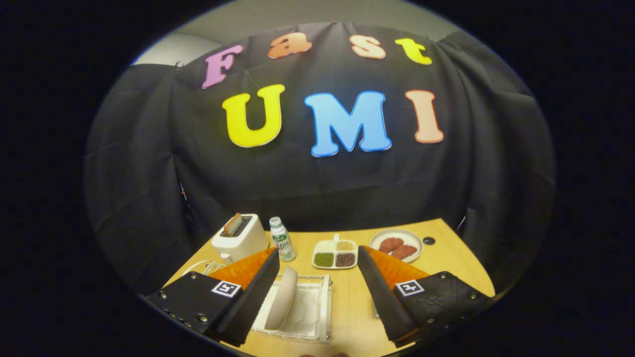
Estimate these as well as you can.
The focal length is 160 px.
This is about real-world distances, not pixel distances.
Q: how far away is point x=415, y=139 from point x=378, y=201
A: 0.359 m
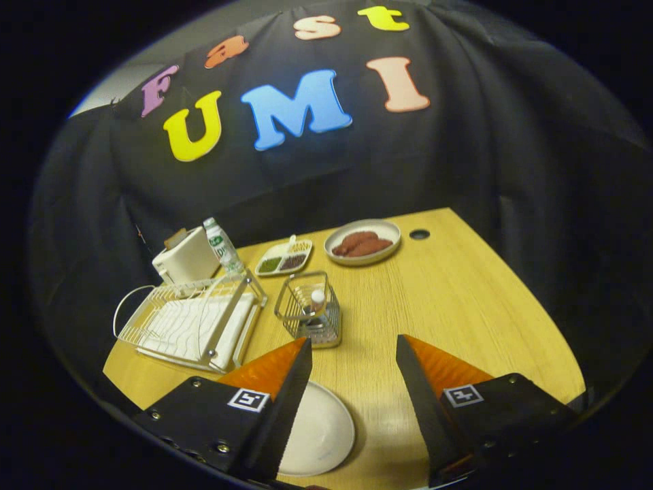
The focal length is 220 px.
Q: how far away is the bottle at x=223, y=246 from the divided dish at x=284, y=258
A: 0.180 m
